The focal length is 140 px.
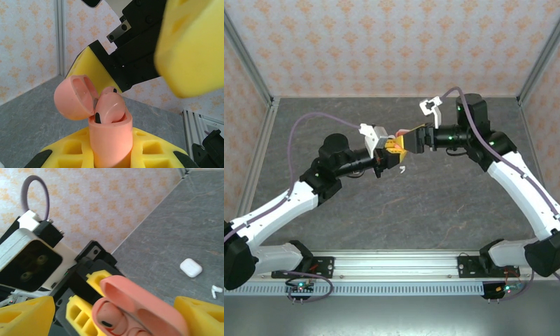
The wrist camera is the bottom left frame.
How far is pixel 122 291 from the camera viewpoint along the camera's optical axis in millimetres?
84

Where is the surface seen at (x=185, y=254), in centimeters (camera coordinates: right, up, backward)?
(24.4, -1.4, -45.9)

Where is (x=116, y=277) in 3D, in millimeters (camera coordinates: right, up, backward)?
(2, -18, -91)

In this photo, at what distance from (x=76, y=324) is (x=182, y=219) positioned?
1.861 feet

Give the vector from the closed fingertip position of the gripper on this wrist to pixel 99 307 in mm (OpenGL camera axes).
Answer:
(-11, -7, -7)

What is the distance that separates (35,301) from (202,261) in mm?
456

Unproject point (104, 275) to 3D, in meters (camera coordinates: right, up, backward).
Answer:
(-0.008, -0.023, -0.129)

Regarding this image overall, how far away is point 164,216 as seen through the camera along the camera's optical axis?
62.7 centimetres

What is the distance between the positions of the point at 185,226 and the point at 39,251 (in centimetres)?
54.0

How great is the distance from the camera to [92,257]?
16.6 cm

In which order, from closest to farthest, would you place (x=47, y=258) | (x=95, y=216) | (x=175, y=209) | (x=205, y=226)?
(x=47, y=258) < (x=205, y=226) < (x=175, y=209) < (x=95, y=216)

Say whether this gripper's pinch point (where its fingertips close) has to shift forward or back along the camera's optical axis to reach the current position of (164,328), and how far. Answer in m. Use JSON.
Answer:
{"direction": "back", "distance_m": 0.018}

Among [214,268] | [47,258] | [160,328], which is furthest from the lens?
[214,268]

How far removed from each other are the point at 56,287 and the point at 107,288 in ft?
0.249

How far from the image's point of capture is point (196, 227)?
0.486 metres

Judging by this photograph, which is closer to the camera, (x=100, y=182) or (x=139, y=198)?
(x=100, y=182)

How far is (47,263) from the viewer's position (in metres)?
0.118

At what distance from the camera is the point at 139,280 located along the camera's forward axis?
532mm

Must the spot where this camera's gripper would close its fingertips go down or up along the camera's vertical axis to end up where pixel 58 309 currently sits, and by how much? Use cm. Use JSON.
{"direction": "down", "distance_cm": 2.0}

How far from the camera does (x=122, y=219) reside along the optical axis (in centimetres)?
77.1

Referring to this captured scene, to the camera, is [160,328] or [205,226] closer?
[160,328]

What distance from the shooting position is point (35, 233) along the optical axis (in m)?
0.116

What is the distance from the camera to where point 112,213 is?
0.736 metres

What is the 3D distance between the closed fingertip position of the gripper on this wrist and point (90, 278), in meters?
0.045

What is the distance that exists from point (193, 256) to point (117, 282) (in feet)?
1.421

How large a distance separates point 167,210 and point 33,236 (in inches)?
25.40

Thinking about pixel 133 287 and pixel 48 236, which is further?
pixel 48 236
